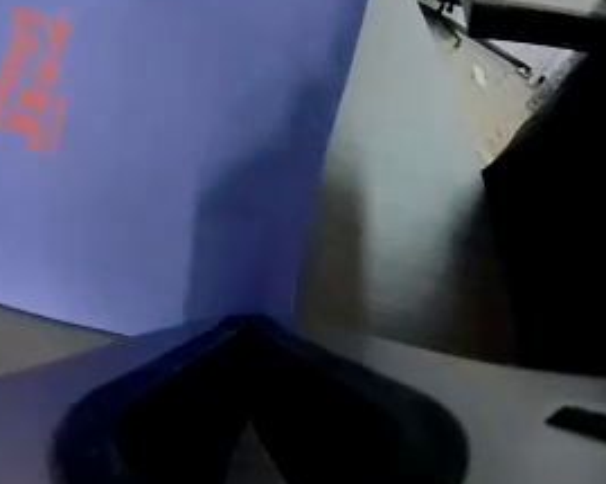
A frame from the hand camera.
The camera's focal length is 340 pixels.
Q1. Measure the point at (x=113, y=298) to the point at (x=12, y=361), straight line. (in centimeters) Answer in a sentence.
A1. Going straight from the point at (x=113, y=298) to the point at (x=12, y=361) covers 3.9 cm.

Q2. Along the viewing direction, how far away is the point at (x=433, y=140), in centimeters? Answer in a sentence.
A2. In camera coordinates, the point at (x=433, y=140) has a depth of 21.3 cm.

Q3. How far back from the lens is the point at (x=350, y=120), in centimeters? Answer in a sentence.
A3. In camera coordinates, the point at (x=350, y=120) has a depth of 19.1 cm.

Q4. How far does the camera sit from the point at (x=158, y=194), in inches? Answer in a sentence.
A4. The point at (x=158, y=194) lies at roughly 3.9 in from the camera.

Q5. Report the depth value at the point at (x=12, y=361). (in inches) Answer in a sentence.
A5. The point at (x=12, y=361) appears at a camera distance of 3.3 in.

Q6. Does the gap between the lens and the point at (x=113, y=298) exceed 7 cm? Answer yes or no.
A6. Yes

